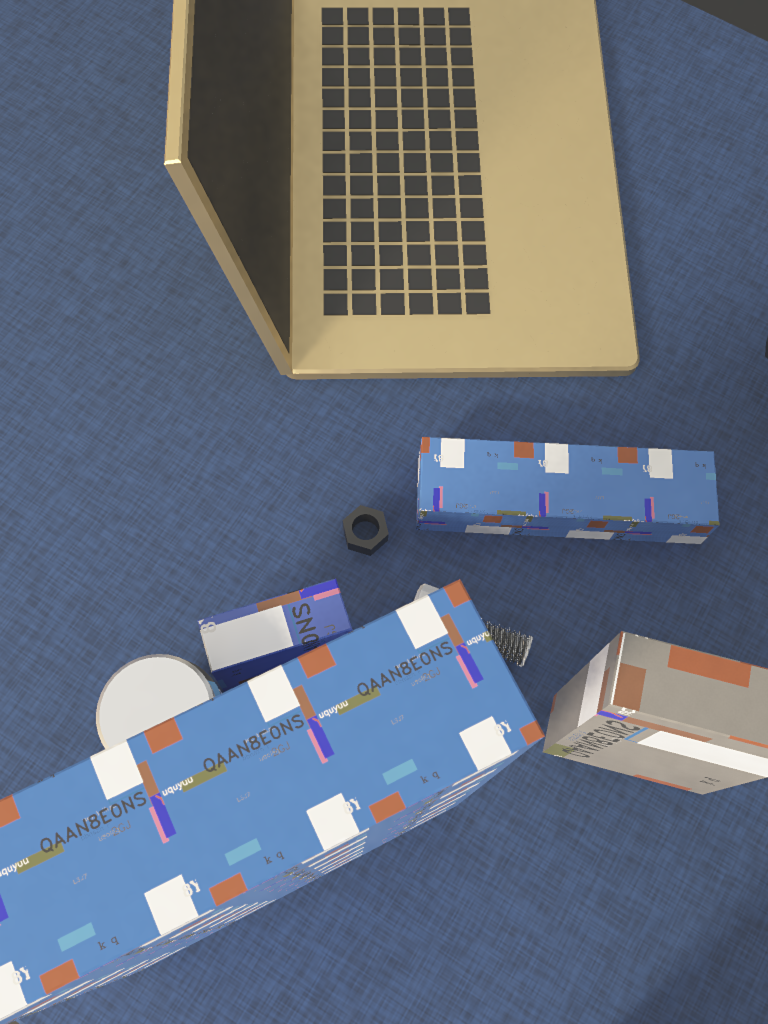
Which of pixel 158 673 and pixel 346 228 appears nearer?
pixel 158 673

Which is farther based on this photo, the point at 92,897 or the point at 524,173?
the point at 524,173

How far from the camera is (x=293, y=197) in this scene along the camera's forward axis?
71.7cm

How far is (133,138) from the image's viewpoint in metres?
0.745

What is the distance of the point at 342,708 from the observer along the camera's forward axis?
0.318 metres

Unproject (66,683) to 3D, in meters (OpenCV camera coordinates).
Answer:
(-0.187, 0.101, 0.610)

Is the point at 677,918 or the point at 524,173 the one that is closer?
the point at 677,918

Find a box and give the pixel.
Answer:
(664, 715)

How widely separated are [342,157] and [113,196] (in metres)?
0.163

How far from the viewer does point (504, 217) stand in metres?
0.716

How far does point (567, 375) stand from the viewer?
68.5cm

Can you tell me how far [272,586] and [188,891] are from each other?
1.121ft

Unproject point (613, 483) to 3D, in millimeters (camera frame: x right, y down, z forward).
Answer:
(138, -17, 624)

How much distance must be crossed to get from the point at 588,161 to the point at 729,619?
33.7 centimetres

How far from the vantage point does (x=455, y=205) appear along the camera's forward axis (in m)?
0.717

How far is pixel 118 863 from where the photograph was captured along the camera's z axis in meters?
0.301

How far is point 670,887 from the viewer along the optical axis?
1.906ft
